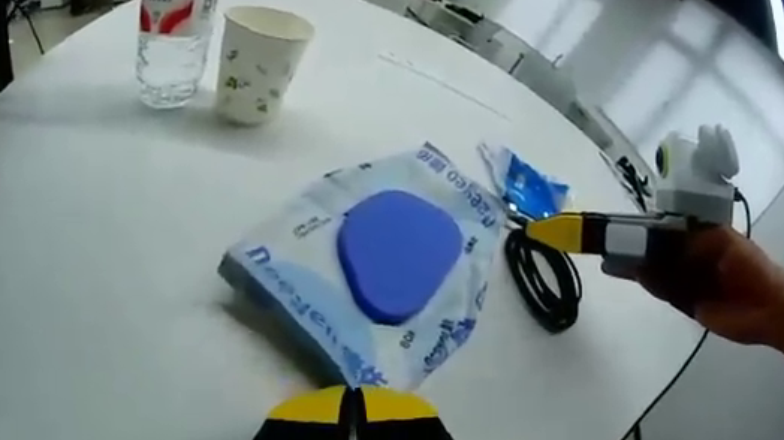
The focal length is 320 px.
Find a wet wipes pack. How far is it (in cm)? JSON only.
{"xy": [370, 268], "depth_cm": 17.9}
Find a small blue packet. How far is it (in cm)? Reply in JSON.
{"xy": [537, 196], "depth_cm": 35.8}
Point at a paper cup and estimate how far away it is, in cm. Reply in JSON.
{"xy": [264, 39], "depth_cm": 15.9}
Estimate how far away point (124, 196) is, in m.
0.151
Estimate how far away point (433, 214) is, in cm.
23.1
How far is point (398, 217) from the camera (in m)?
0.213
